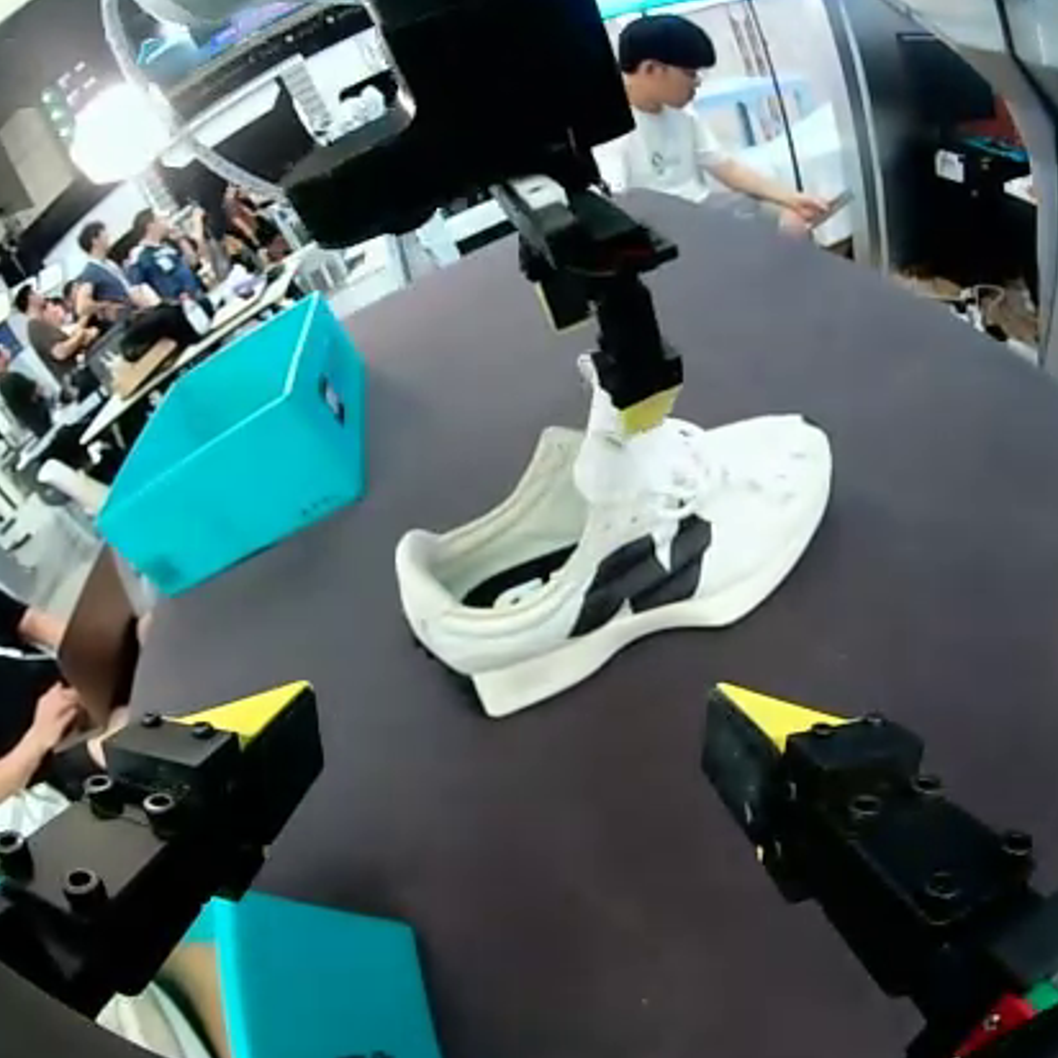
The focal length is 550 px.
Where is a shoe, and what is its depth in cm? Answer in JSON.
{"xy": [625, 540], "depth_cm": 27.3}
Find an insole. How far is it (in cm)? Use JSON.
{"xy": [486, 591], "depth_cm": 34.1}
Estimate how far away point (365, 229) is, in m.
0.150
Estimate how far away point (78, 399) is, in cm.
245.8
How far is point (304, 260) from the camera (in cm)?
229.6
